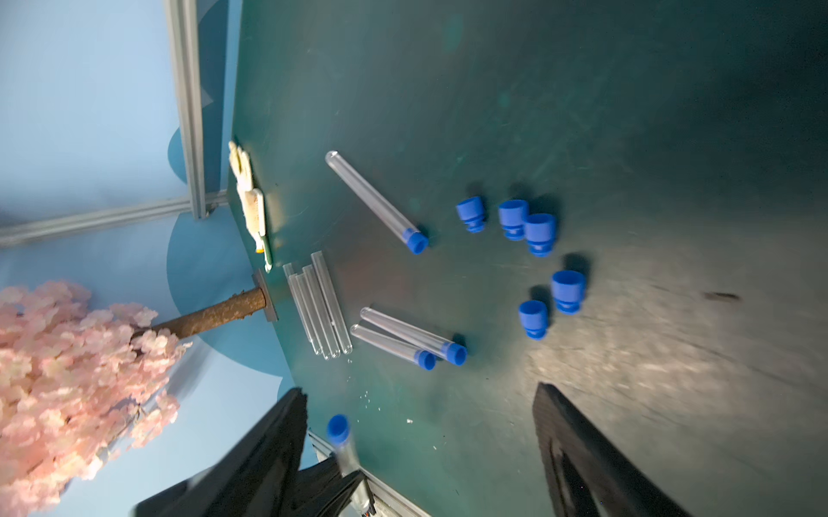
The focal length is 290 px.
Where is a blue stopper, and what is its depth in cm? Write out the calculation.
Location: (513, 210)
Endpoints: (513, 200), (513, 240)
Span in pixels = 240 − 200 = 40 px
Physical span ≈ 2.2 cm
Depth = focal length × physical span / span in pixels = 290 × 2.2 / 40 = 15.9 cm
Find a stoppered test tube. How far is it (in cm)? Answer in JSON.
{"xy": [406, 232], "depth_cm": 24.7}
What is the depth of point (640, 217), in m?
0.132
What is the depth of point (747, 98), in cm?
10.0
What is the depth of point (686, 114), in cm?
11.3
